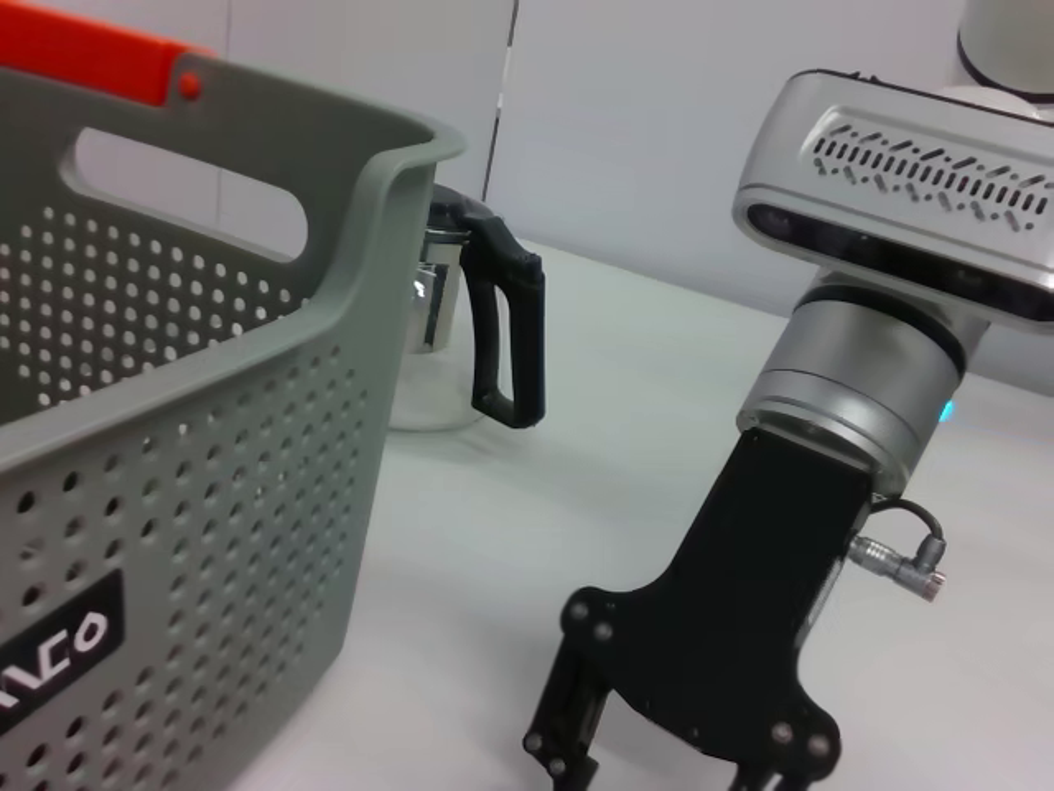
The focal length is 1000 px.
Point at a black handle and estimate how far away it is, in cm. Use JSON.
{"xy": [496, 262], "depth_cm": 49.5}
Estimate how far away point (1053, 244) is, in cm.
24.5
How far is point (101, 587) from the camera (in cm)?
21.1
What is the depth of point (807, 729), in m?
0.264
